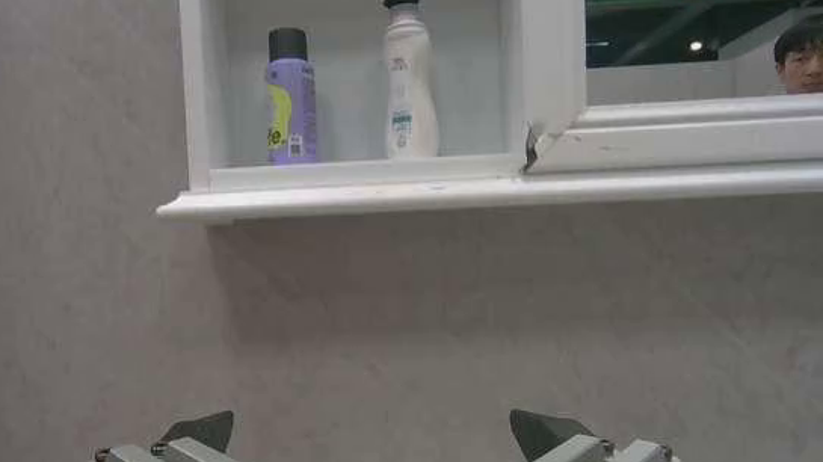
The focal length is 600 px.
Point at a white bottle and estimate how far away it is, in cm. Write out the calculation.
Location: (409, 77)
Opposite edges: (389, 75), (430, 74)
Size in the image = √((430 − 389)² + (75 − 74)²) = 41 px
Physical size ≈ 3.5 cm
Depth = focal length × physical size / size in the image = 600 × 3.5 / 41 = 51.2 cm
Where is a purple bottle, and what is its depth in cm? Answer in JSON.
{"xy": [287, 95], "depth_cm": 50.7}
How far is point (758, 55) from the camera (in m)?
0.484
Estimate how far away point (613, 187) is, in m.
0.453
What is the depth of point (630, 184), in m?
0.451
